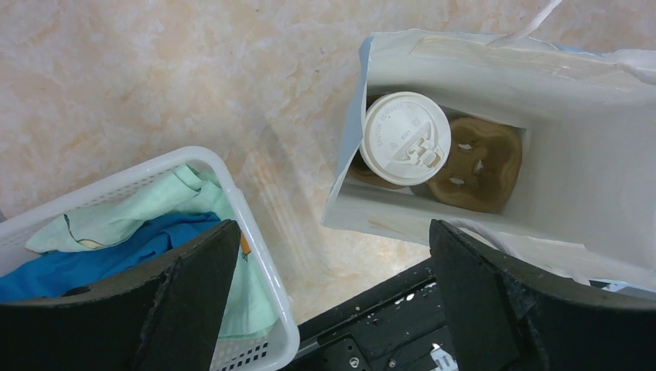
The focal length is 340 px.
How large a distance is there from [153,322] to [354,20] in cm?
43.2

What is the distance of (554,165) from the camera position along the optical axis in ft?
1.076

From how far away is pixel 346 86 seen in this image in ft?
1.435

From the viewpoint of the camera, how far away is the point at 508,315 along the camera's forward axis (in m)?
0.082

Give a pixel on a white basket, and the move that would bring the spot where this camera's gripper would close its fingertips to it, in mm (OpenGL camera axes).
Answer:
(259, 239), offset (-79, -39, -208)

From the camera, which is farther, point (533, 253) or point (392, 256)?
point (392, 256)

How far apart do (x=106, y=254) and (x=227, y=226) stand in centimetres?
32.8

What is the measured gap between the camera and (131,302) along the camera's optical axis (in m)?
0.071

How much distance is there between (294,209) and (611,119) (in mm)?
347

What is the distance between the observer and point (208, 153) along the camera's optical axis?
0.348m

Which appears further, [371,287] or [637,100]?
[371,287]

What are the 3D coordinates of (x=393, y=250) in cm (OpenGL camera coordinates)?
(8.2, -9.0, -46.1)

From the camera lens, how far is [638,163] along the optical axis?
22.9 cm

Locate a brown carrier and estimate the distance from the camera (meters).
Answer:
[480, 166], 0.435 meters

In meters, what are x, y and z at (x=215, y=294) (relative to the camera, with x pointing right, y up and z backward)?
(-0.043, -0.039, -0.120)

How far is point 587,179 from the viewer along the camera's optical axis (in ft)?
0.910

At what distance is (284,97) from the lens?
44.1cm

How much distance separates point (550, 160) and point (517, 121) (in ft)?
0.194

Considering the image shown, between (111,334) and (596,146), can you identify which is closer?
(111,334)
